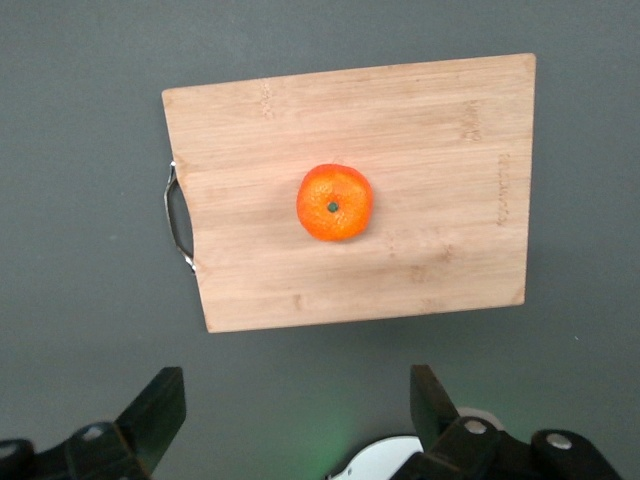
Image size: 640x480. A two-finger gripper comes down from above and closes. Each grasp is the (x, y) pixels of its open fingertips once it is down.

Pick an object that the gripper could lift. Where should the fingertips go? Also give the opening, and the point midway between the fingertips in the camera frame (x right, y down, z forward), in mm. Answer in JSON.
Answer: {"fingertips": [[287, 212], [382, 190]], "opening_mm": 86, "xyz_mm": [10, -38, 342]}

